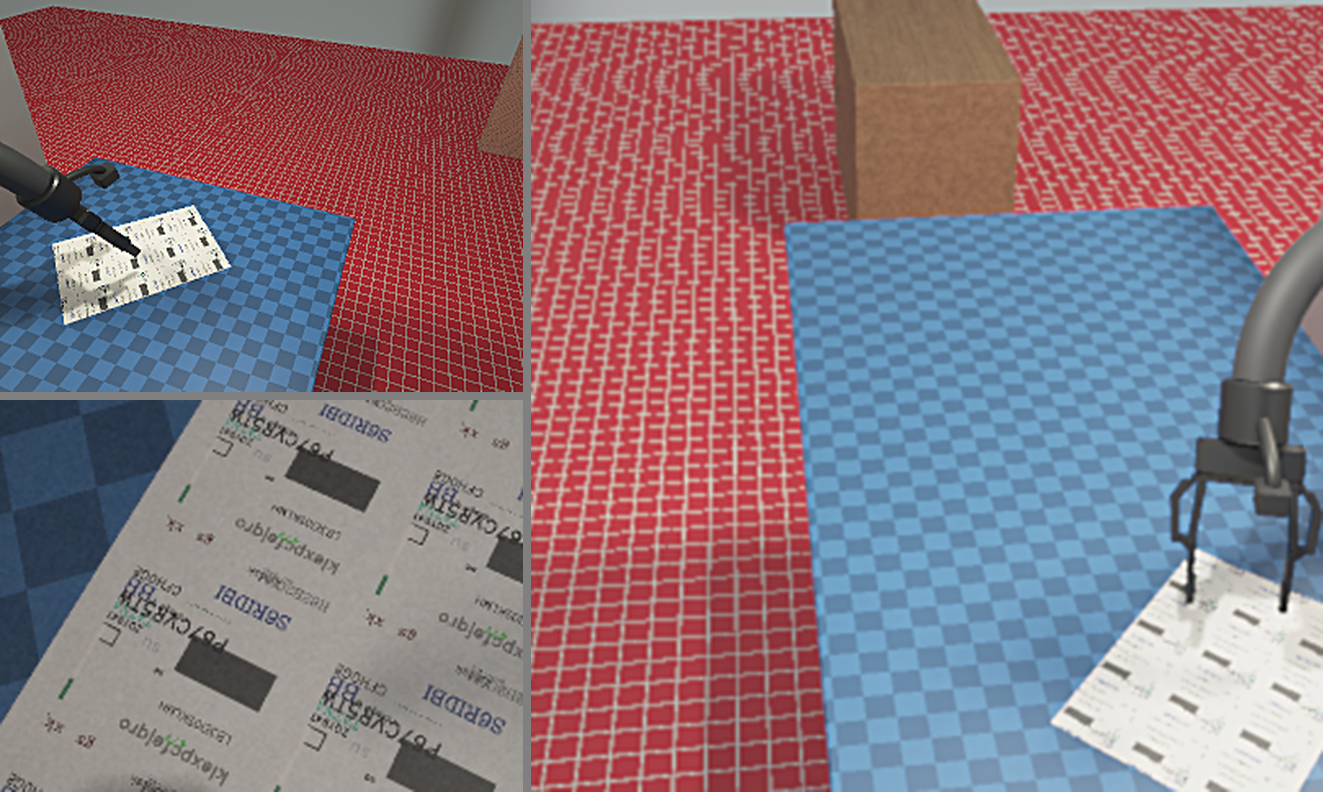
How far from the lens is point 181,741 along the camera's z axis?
185 mm

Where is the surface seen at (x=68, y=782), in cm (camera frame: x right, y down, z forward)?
(-5.5, 5.4, 18.7)

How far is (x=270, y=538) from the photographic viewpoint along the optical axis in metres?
0.199

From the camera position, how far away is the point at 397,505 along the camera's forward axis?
196mm

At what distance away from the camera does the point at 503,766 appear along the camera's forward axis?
166 millimetres

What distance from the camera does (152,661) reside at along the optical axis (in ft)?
0.635

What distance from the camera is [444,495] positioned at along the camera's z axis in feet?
0.636

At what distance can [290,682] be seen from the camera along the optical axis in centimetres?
18.4

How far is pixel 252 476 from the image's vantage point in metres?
0.207

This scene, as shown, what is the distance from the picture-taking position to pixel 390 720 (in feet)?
0.576
